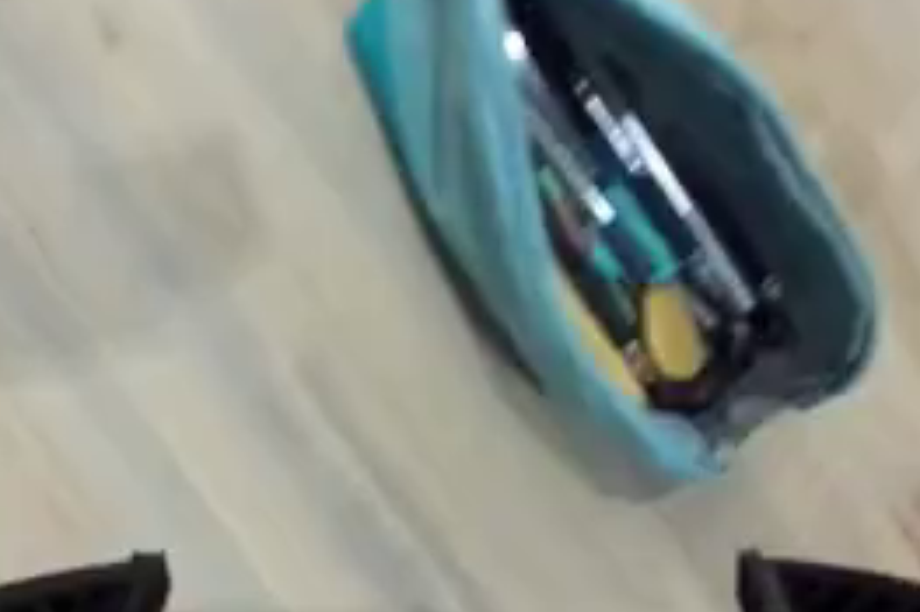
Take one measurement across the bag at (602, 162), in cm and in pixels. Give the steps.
Actual size ≈ 12.2 cm
Opposite edges: (451, 268), (738, 69)
Size in the image = √((738 − 451)² + (268 − 69)²) = 349 px
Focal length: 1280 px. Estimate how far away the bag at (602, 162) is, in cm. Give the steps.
Depth = focal length × actual size / size in the image = 1280 × 12.2 / 349 = 44.7 cm
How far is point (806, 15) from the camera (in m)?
0.549
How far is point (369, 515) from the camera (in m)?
0.492
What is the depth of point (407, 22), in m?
0.460
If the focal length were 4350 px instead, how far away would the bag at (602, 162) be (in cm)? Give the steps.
Depth = focal length × actual size / size in the image = 4350 × 12.2 / 349 = 152.1 cm
